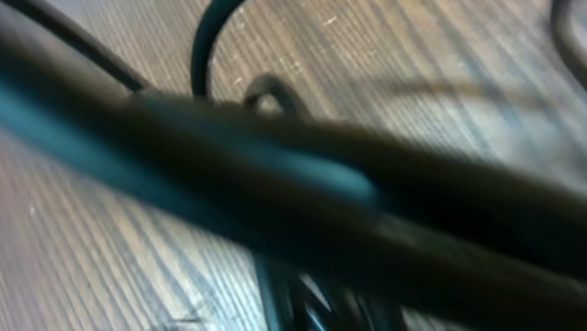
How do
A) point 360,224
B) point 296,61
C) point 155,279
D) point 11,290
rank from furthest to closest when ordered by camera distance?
point 11,290 > point 155,279 > point 296,61 > point 360,224

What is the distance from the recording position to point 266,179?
0.153 m

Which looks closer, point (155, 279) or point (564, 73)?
point (564, 73)

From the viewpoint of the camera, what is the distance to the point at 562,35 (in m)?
0.123

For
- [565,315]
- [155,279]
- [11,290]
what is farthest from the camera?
[11,290]

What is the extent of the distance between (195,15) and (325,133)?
82mm

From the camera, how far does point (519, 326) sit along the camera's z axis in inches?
4.52

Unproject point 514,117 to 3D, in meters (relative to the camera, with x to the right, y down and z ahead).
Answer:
(0.064, -0.014, 0.127)

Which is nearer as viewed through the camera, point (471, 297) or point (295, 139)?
point (471, 297)

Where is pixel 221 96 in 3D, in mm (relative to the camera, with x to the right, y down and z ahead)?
(-28, -27, 180)

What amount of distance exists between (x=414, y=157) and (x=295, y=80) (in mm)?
53

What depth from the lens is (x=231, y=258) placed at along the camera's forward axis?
170mm

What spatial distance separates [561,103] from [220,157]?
111 millimetres

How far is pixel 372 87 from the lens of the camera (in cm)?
14.9

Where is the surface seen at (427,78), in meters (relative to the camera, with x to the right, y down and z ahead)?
(0.043, -0.027, 0.141)

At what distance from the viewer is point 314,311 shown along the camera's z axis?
0.481 ft

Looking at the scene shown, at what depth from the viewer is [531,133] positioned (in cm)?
12.4

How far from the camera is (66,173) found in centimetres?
22.2

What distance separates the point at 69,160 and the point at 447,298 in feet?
0.605

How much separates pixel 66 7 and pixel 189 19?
8.6 cm

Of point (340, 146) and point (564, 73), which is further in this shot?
point (340, 146)

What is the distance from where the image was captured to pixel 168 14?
19.9 centimetres

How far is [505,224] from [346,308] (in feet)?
0.182
